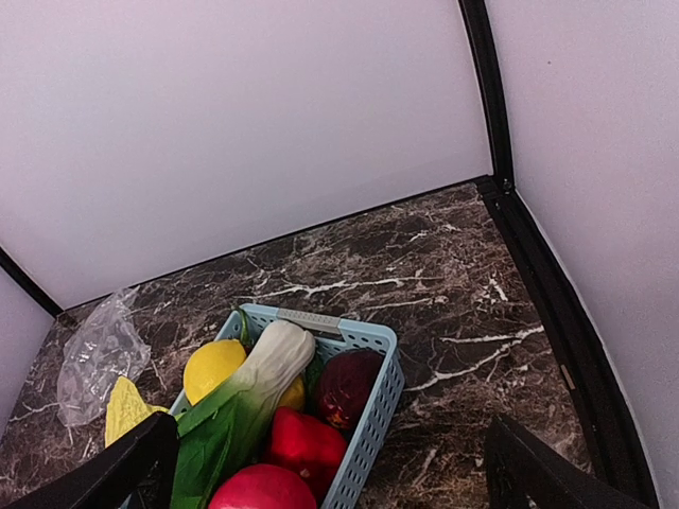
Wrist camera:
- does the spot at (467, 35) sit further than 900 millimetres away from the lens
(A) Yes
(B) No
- (B)
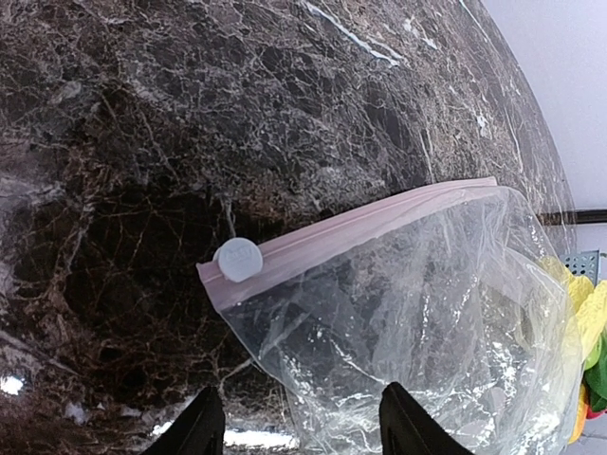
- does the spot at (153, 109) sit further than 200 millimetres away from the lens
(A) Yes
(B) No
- (B)
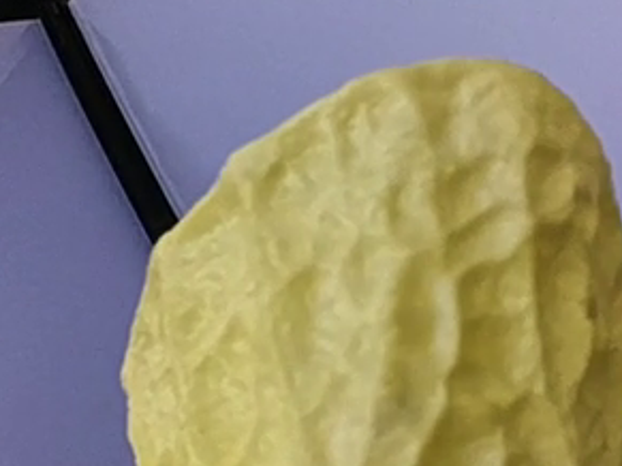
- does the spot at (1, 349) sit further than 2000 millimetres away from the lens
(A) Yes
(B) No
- (B)
